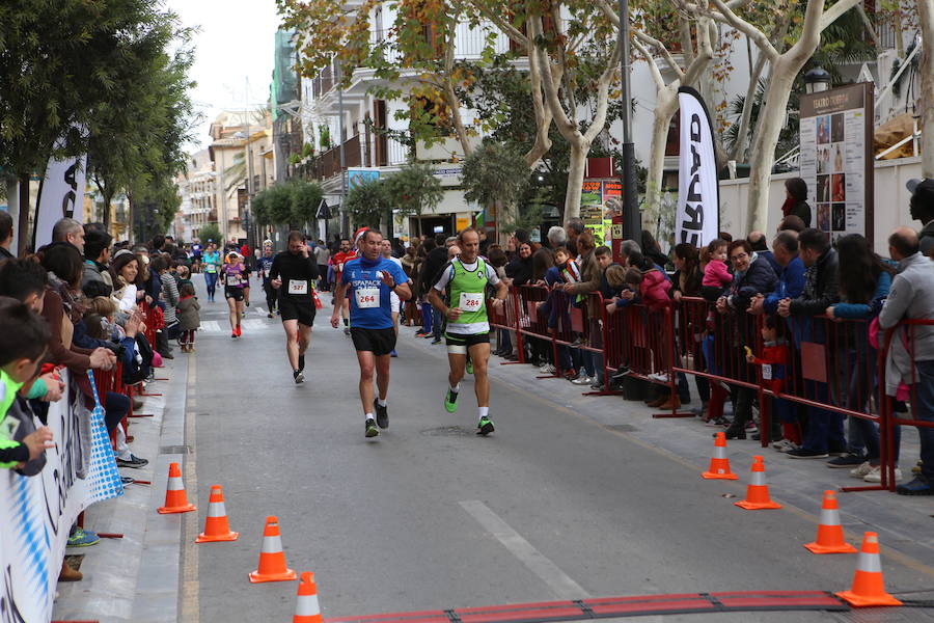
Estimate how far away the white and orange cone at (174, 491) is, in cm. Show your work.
Edges: (176, 461), (176, 513)
Real span ≈ 37.0 cm
Apparent span = 513 − 461 = 52 px
Focal length ≈ 1190 px
Depth = focal length × real span / apparent span = 1190 × 37.0 / 52 = 846.7 cm
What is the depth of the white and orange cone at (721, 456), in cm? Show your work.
Edges: (719, 432), (719, 479)
Real span ≈ 37.2 cm
Apparent span = 479 − 432 = 47 px
Depth = focal length × real span / apparent span = 1190 × 37.2 / 47 = 941.9 cm
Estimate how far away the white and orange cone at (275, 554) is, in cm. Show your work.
Edges: (272, 515), (272, 582)
Real span ≈ 36.1 cm
Apparent span = 582 − 515 = 67 px
Depth = focal length × real span / apparent span = 1190 × 36.1 / 67 = 641.2 cm
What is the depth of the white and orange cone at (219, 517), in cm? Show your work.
Edges: (220, 485), (204, 543)
Real span ≈ 37.6 cm
Apparent span = √((220 − 204)² + (543 − 485)²) = 60 px
Depth = focal length × real span / apparent span = 1190 × 37.6 / 60 = 745.7 cm
